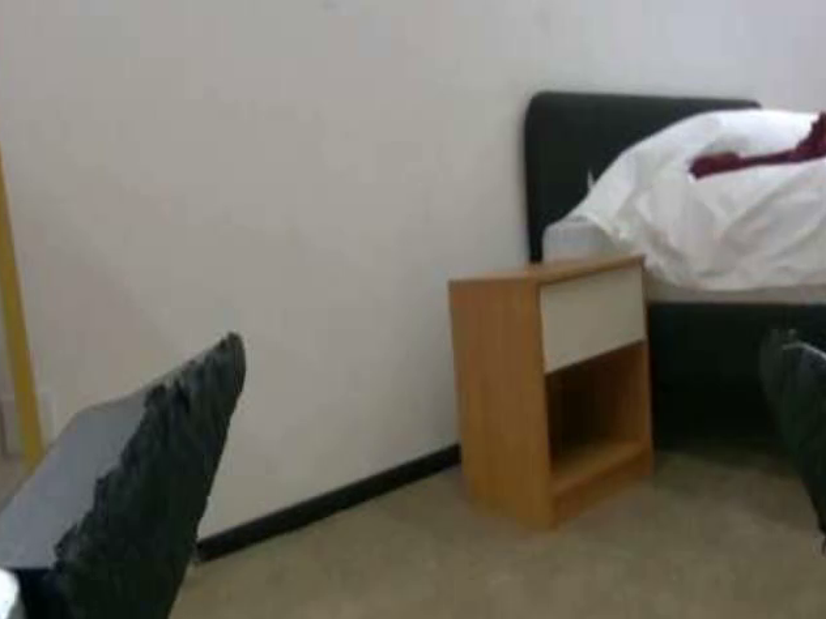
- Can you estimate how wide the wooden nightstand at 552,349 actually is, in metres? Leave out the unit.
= 0.47
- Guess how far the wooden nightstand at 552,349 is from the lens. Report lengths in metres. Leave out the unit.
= 1.35
